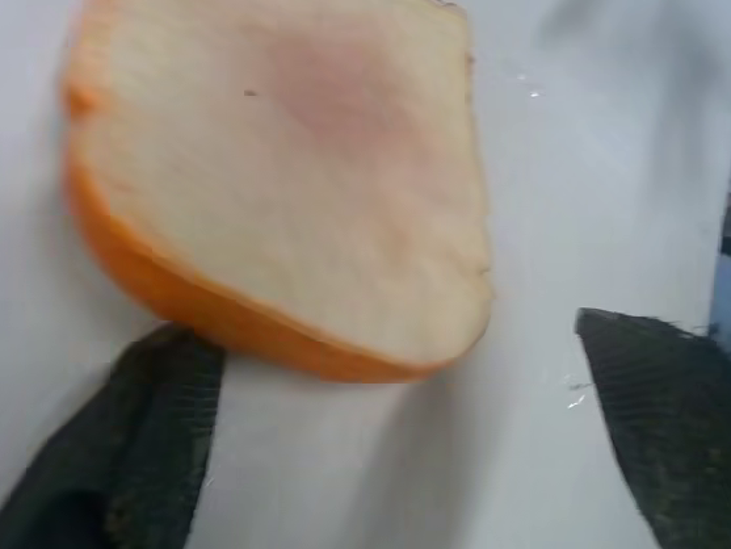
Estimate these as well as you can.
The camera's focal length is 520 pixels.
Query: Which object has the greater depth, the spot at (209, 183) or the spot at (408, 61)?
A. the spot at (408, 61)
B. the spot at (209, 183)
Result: A.
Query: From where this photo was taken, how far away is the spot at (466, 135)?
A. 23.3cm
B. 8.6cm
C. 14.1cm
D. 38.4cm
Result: C.
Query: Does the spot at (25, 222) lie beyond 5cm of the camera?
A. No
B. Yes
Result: B.
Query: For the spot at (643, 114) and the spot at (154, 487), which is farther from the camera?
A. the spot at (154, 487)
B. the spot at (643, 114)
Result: B.
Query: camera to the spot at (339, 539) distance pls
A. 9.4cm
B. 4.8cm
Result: A.
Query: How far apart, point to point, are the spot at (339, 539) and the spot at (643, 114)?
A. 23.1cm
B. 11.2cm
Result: A.
